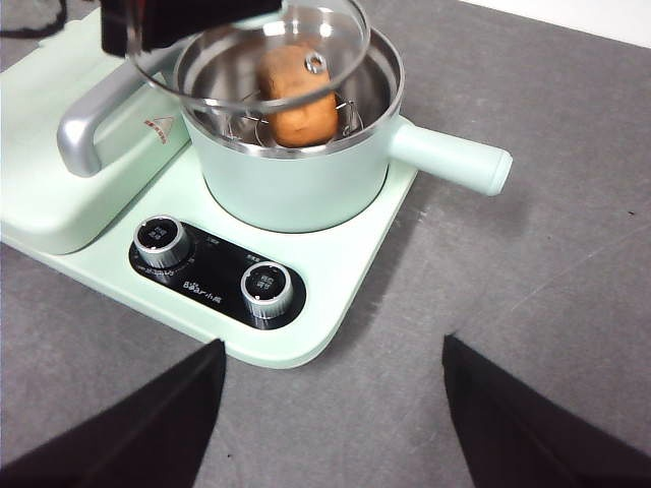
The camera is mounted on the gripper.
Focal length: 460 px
With respect to the fingers, the lid at pixel 255,52 is located on the left.
With respect to the fingers, the steamer at pixel 306,183 is located on the left.
With respect to the fingers, the potato at pixel 305,124 is located on the left.
